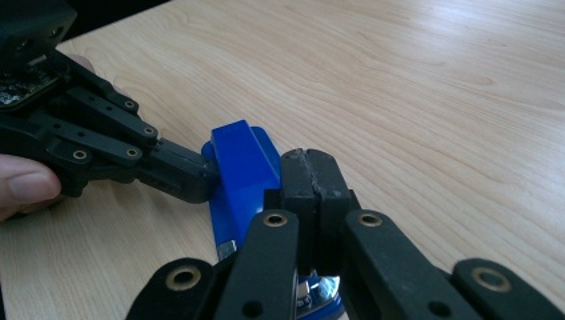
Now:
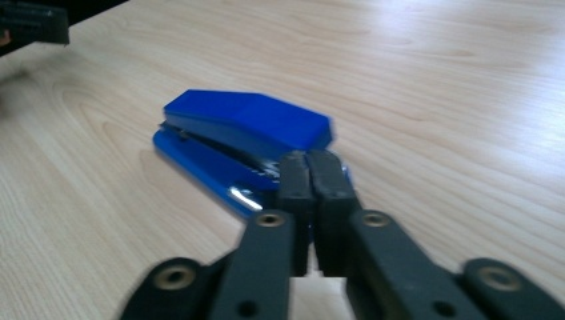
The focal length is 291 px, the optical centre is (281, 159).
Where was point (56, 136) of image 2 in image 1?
hidden
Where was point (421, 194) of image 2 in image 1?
hidden
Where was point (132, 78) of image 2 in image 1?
[191, 82]
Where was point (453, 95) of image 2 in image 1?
[541, 156]
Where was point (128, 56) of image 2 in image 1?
[188, 57]
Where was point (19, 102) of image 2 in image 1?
hidden
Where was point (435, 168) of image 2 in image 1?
[517, 245]
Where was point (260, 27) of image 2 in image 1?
[324, 42]
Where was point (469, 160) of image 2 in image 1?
[560, 242]
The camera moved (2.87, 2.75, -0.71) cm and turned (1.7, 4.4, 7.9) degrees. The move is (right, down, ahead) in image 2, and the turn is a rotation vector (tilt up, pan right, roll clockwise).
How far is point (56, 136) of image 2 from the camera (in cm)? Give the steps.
In image 1: hidden, so can't triangulate
Estimated depth ≈ 23.6 cm
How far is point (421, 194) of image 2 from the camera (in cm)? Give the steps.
In image 1: hidden, so can't triangulate
Estimated depth ≈ 15.5 cm
